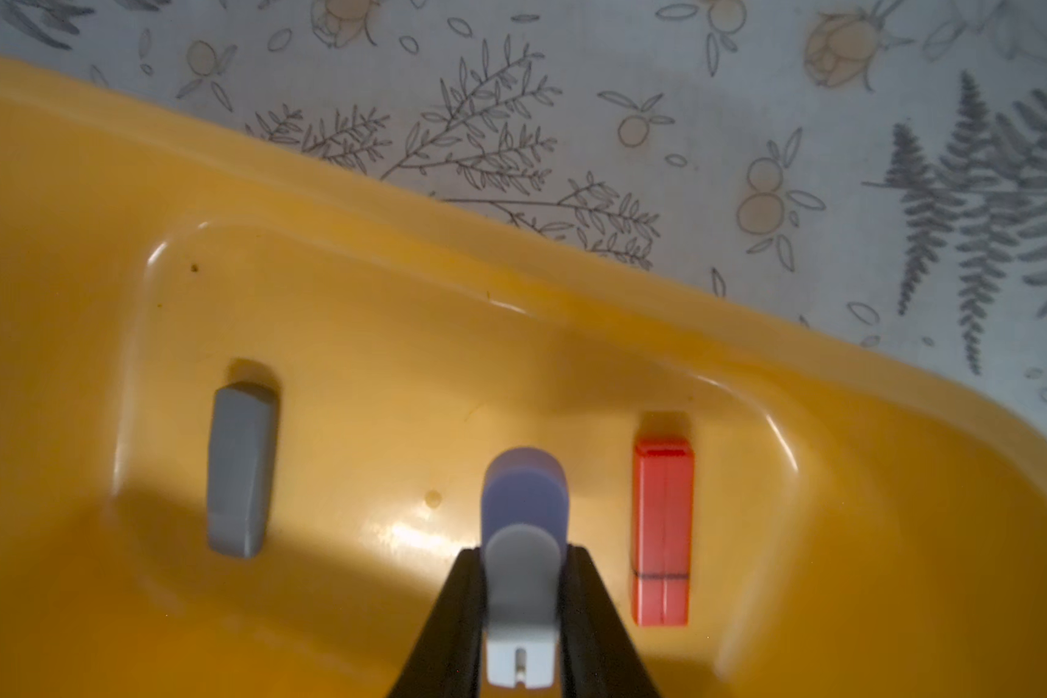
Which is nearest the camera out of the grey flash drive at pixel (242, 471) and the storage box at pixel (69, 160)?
the storage box
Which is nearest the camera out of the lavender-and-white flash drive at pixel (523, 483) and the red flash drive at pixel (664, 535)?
the lavender-and-white flash drive
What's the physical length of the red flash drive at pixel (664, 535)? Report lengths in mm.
approx. 57 mm
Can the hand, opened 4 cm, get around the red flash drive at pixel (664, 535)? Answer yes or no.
yes
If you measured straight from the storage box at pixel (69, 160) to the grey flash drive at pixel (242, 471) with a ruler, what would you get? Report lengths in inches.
approx. 3.5 in
